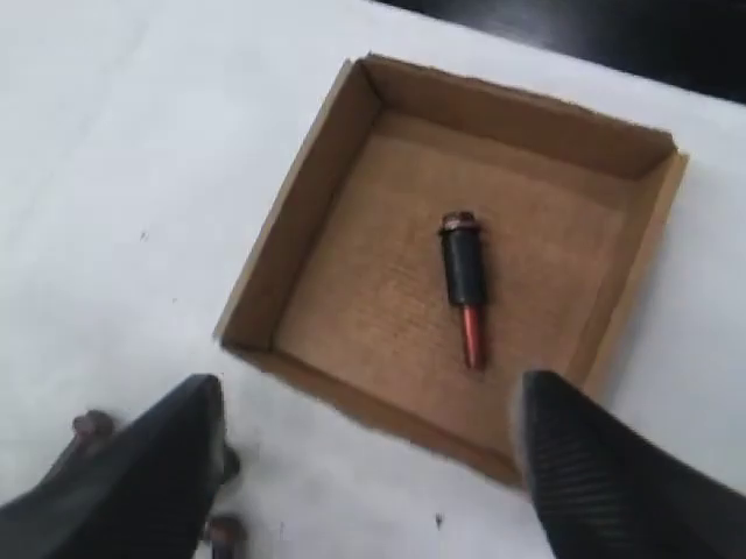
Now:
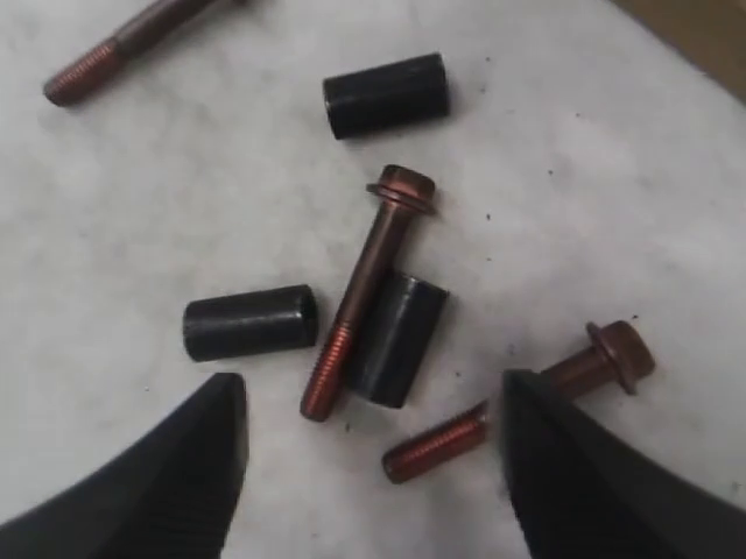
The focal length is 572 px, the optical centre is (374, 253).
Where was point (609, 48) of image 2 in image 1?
[323, 408]
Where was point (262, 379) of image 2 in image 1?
out of view
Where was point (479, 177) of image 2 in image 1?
[272, 510]
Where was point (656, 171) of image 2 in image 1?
[366, 478]
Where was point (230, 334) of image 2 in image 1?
out of view
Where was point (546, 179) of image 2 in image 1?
[309, 500]
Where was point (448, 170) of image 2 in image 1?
[254, 510]
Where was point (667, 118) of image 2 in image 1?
[363, 442]
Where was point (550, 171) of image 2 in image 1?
[310, 494]
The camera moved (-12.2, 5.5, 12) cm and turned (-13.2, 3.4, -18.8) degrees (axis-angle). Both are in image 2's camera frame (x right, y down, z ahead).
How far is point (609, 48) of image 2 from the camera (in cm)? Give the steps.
Same point in image 1: (323, 408)
Lens distortion: small
Without the rotation = (323, 408) rotated by (13.2, -3.4, 18.8) degrees = (266, 246)
Parallax in x = 266 − 609 = -343 px
Pixels from centre = 266 − 374 = -108 px
Depth = (focal length × move right − pixels from centre × move ahead) / parallax = (572 × (-12.2) − (-108) × 12) / (-343) = (-6978.4 − (-1296)) / (-343) = -5682.4 / (-343) = 16.6 cm
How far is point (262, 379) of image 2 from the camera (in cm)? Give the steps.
Same point in image 1: out of view, so can't triangulate
Depth ≈ 16.9 cm
